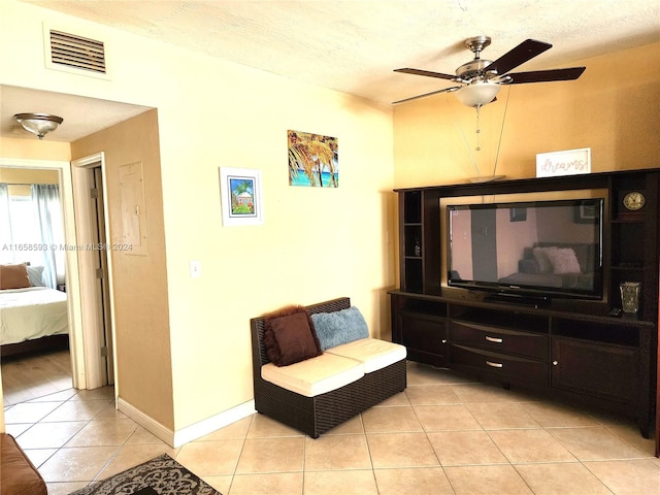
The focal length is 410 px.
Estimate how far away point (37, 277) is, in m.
6.227
